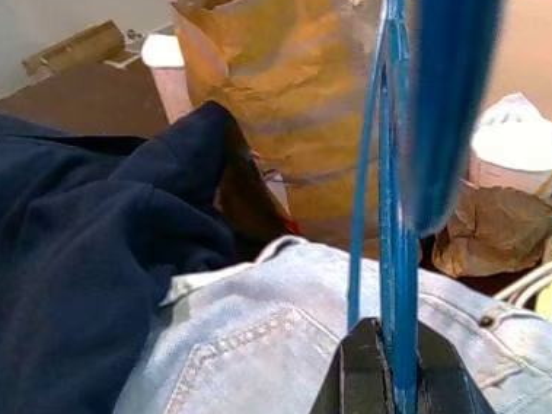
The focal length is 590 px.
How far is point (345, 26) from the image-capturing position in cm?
41.2

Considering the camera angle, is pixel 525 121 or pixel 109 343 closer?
pixel 109 343

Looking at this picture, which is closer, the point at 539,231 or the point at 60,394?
the point at 60,394

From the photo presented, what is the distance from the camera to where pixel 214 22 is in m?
0.401

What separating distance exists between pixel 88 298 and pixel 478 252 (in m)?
0.307

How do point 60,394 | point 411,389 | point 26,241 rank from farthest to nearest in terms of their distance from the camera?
1. point 26,241
2. point 60,394
3. point 411,389

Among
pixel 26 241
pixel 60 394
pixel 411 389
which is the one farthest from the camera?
pixel 26 241

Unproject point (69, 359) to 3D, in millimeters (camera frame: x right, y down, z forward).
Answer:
(-89, 66, 266)

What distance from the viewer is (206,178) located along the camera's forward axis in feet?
1.402

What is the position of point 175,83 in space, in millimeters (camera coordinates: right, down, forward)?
(-103, -127, 650)

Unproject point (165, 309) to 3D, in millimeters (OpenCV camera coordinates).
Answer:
(-57, 53, 313)

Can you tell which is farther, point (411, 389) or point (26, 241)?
point (26, 241)

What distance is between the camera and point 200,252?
1.303 ft

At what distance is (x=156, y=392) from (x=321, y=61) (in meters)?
0.253

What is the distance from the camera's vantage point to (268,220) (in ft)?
1.716

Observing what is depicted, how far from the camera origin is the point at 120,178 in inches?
15.37

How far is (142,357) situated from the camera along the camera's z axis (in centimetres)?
27.8

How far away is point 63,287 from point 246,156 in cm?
21.0

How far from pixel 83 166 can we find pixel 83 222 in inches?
3.59

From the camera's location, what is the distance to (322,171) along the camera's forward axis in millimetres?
461

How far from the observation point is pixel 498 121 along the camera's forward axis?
0.463 meters

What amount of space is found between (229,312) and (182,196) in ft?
0.439

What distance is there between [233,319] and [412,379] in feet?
0.704
